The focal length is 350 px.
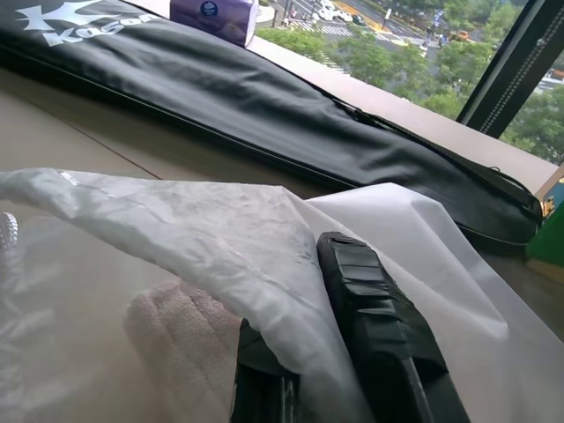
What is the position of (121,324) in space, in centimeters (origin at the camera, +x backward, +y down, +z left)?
(-13.0, 4.2, 5.8)

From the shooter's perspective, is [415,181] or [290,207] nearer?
[290,207]

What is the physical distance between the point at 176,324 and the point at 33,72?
0.255m

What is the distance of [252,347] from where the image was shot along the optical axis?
0.206 ft

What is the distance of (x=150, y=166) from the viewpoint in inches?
8.87

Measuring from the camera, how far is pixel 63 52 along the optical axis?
0.266m

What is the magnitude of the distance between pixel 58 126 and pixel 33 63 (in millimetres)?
74

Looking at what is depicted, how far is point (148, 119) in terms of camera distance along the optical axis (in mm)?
261

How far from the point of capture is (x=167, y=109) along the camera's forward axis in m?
0.254

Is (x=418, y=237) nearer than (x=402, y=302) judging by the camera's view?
No

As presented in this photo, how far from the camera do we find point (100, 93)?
0.856 ft

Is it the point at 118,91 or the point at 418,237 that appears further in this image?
the point at 118,91

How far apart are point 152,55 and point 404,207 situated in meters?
0.247

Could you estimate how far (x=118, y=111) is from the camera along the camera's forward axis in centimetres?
26.0

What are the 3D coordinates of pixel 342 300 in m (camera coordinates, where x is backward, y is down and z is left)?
(-0.065, 0.017, -0.013)

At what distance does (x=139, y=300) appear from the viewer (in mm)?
132

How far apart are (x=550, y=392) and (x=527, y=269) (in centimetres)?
11.2

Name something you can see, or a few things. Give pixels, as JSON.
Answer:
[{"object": "thin drawstring bag", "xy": [220, 238]}]
